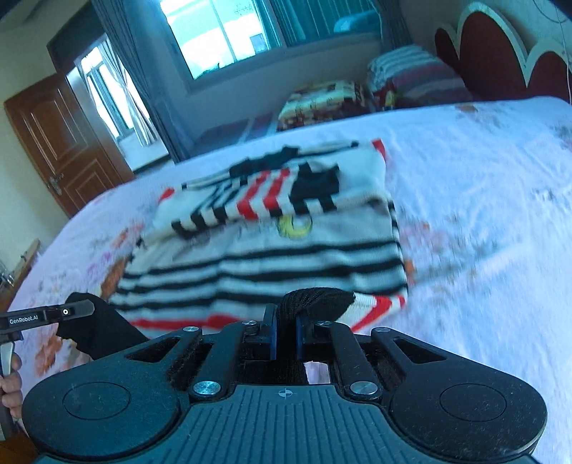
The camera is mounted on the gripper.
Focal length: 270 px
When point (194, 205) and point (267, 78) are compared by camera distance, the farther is point (267, 78).
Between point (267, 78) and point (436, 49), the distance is 4.3 feet.
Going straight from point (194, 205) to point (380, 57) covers 5.3 feet.
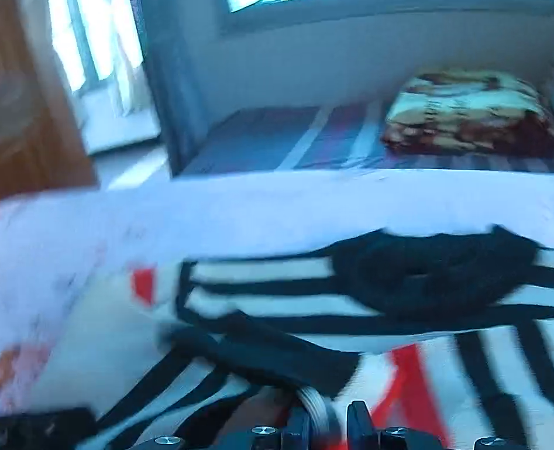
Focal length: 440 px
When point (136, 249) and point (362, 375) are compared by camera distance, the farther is point (136, 249).
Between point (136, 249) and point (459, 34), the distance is 5.2 feet.
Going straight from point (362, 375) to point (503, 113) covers 3.5 feet.
